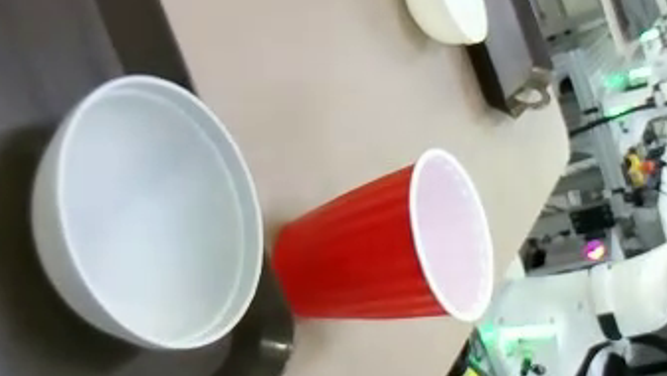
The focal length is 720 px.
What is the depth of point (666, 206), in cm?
236.0
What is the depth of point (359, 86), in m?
0.555
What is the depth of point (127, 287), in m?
0.293
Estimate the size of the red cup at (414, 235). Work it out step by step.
Real size ~ 12.8 cm
Edge pixels: (278, 235), (489, 235)
Apparent size = 489 - 278 = 211 px
